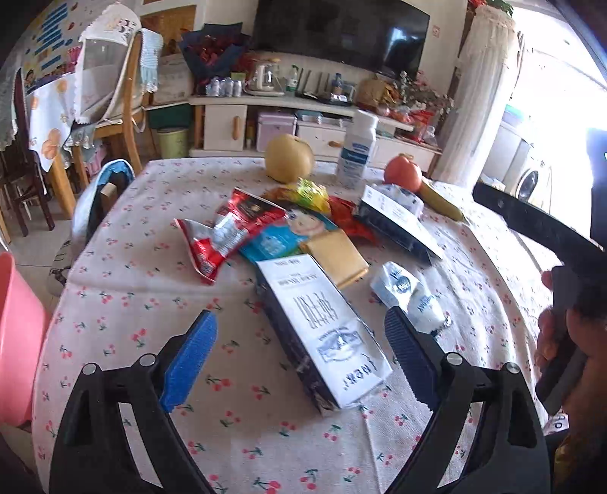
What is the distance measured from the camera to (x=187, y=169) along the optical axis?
0.369m

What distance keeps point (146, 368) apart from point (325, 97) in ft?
5.058

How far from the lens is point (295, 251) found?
0.771 feet

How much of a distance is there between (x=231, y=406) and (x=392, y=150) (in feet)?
5.485

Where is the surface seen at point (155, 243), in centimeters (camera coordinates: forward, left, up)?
(23.0, 16.6, 0.5)

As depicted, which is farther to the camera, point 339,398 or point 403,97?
point 403,97

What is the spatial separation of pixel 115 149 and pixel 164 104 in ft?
2.109

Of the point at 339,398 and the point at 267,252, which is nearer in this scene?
the point at 339,398

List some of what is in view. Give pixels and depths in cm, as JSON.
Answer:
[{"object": "blue wrapper", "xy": [281, 235], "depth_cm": 24.7}, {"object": "red wrapper", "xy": [231, 231], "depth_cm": 22.9}, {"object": "crushed white yogurt pouch", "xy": [412, 295], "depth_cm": 21.8}, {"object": "yellow card", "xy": [335, 252], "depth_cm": 24.1}, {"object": "flattened white-and-dark milk carton", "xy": [321, 327], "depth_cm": 15.7}, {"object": "cherry-print tablecloth", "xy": [125, 281], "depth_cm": 18.6}]

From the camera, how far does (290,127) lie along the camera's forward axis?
120.5 centimetres

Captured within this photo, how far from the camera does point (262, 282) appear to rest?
186 millimetres

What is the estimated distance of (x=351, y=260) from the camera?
0.242 meters

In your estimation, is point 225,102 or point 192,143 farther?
point 192,143

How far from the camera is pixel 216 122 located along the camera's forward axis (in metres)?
1.125

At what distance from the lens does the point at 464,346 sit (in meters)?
0.191

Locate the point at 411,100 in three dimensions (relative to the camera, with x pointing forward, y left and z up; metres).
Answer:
(1.342, -0.836, 1.103)

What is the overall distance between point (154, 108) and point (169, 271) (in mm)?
1387

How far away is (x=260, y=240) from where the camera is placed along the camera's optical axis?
0.789ft
